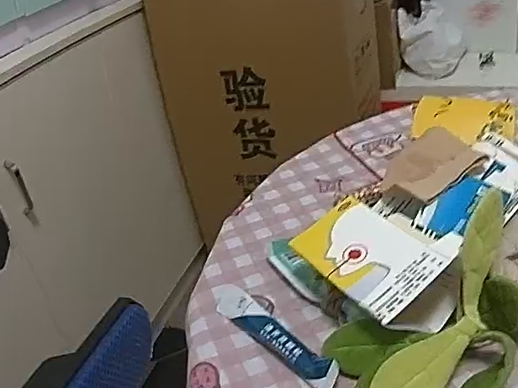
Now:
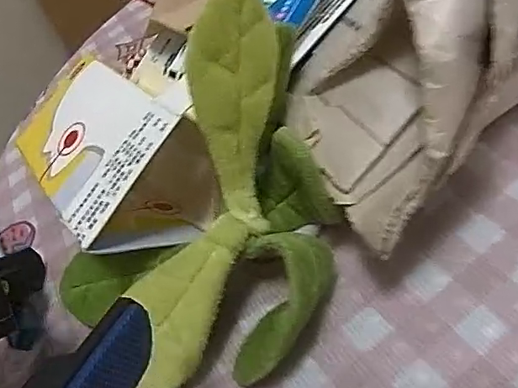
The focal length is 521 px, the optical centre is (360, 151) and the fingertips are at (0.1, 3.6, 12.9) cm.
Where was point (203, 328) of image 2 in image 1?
[445, 379]
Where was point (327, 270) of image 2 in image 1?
[514, 355]
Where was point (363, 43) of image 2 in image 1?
out of view
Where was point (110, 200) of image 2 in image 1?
[404, 298]
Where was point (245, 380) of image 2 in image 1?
out of view
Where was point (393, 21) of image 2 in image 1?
out of view
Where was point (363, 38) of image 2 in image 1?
out of view
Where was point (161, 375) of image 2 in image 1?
out of view
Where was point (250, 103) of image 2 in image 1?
[486, 259]
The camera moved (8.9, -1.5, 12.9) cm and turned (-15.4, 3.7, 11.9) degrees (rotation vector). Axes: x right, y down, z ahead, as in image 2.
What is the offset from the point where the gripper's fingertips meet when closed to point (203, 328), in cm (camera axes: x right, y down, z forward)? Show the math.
In image 1: (445, 379)
Lens distortion: too large to triangulate
Estimated depth ~ 14.1 cm
Right of the camera ~ -4.6 cm
Down from the camera ~ 5.2 cm
From the fingertips = (right, down, depth) - fingertips = (-4.6, 5.2, 14.1) - (0.1, 3.6, 12.9) = (-4.7, 1.6, 1.2) cm
Between the fingers? no
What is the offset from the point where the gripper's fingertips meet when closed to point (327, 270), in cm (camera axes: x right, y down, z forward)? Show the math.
In image 1: (514, 355)
Lens distortion: too large to triangulate
Estimated depth ~ 15.2 cm
Right of the camera = (x - centre x) * depth / focal length = (327 - 360) * 15.2 / 521 = -1.0 cm
Down from the camera = (y - centre y) * depth / focal length = (270 - 151) * 15.2 / 521 = 3.5 cm
From the fingertips = (right, down, depth) - fingertips = (-1.0, 3.5, 15.2) - (0.1, 3.6, 12.9) = (-1.1, -0.1, 2.3) cm
Between the fingers? no
